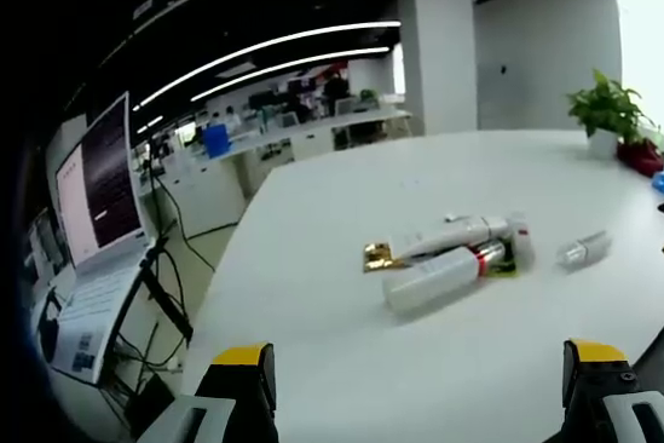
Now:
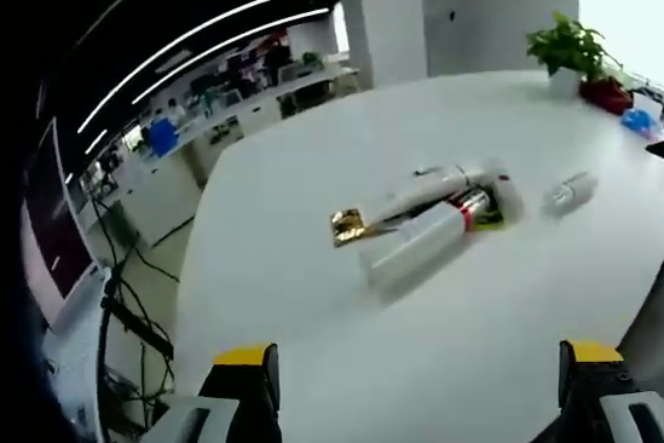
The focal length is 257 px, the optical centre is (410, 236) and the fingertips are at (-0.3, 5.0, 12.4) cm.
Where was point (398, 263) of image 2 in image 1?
[413, 293]
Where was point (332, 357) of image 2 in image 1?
[339, 362]
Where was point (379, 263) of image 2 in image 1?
[397, 290]
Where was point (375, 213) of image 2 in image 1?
[404, 249]
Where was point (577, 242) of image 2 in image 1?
[585, 295]
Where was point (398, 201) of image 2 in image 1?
[425, 242]
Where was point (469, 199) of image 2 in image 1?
[487, 247]
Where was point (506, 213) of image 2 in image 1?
[519, 264]
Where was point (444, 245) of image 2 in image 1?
[457, 284]
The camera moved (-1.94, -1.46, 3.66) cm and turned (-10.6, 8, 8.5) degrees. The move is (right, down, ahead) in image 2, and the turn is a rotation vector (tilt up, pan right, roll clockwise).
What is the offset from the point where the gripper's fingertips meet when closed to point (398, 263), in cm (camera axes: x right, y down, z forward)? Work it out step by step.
Match in image 1: (413, 293)
Lens distortion: too large to triangulate
Depth ≈ 26.8 cm
Right of the camera = (x - centre x) · depth / focal length = (398 - 410) · 26.8 / 257 = -1.3 cm
Down from the camera = (y - centre y) · depth / focal length = (263 - 236) · 26.8 / 257 = 2.8 cm
Offset = (right, down, depth) - fingertips = (-1.3, 2.8, 26.8) - (-0.3, 5.0, 12.4) = (-1.0, -2.2, 14.4) cm
Between the fingers? no
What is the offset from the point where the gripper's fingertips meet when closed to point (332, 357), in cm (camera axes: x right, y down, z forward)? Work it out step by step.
Match in image 1: (339, 362)
Lens distortion: too large to triangulate
Depth ≈ 21.6 cm
Right of the camera ≈ -7.5 cm
Down from the camera ≈ 11.5 cm
Offset = (right, down, depth) - fingertips = (-7.5, 11.5, 21.6) - (-0.3, 5.0, 12.4) = (-7.2, 6.5, 9.2) cm
Between the fingers? no
